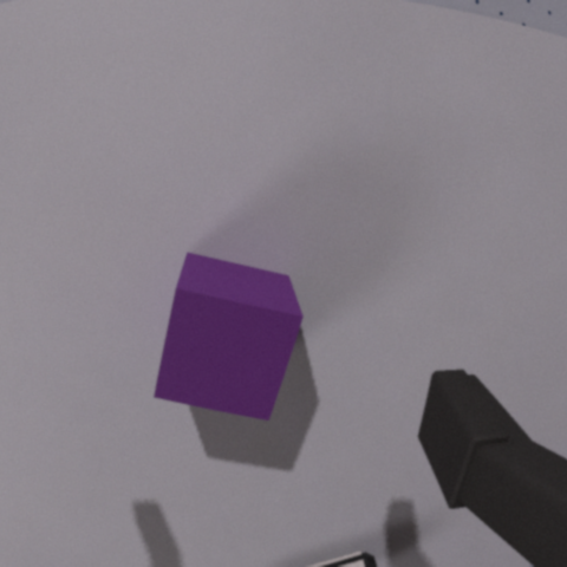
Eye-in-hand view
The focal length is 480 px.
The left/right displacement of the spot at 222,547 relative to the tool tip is 0.1in to the right.
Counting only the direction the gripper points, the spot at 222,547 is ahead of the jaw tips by 2.4in.
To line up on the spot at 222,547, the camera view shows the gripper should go down.
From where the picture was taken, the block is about 4.6in away.
